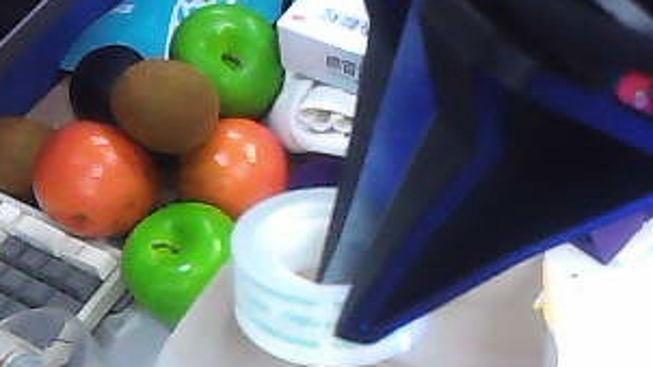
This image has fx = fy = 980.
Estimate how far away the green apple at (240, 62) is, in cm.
65.9
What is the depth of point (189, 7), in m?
0.744
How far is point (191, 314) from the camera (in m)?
0.306
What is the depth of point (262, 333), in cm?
22.0
